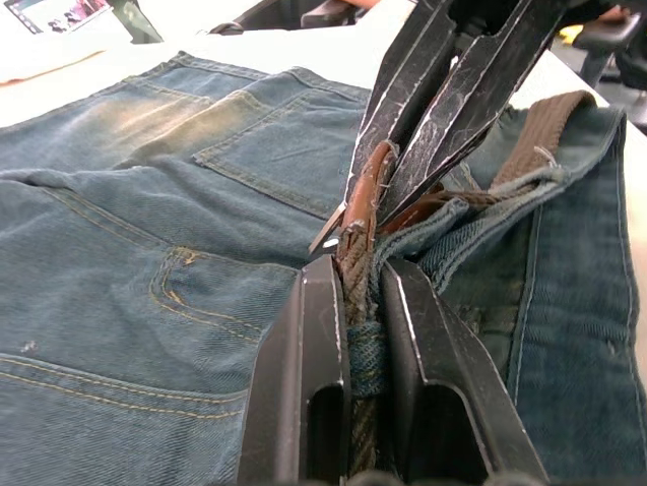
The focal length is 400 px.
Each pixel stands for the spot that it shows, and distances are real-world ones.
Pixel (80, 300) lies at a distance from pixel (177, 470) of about 10.6cm.
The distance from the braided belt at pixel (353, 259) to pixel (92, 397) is 14.5cm.
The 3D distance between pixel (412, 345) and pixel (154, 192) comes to 23.0cm.
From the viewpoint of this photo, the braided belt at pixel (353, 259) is 8.0cm away.
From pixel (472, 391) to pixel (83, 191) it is 26.3cm.
